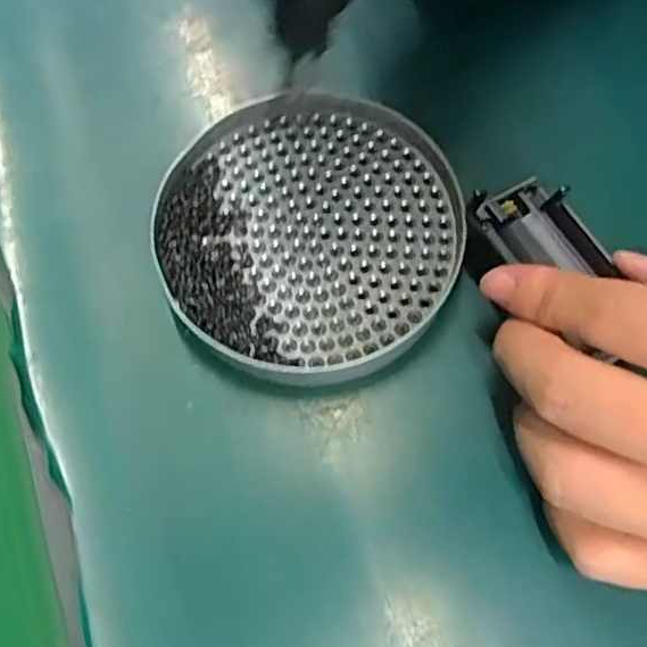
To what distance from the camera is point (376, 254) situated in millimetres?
258

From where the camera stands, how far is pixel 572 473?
19.6 centimetres

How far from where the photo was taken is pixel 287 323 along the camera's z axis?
0.248 metres

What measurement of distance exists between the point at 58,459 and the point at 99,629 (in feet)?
0.192

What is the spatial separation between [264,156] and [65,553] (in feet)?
0.544

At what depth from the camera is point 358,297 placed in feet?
0.827

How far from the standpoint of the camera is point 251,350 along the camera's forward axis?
24.4 cm

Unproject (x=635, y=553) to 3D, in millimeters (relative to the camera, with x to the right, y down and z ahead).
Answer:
(89, 67, 199)

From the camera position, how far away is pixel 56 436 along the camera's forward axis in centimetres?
24.0

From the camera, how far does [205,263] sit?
0.253 meters

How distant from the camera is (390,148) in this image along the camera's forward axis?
274 mm

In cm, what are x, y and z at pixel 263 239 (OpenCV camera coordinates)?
(-2.4, -3.2, 26.1)

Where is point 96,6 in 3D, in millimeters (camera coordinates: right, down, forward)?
(-109, -151, 321)

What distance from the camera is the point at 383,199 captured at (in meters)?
0.266

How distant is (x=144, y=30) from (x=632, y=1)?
0.757 ft
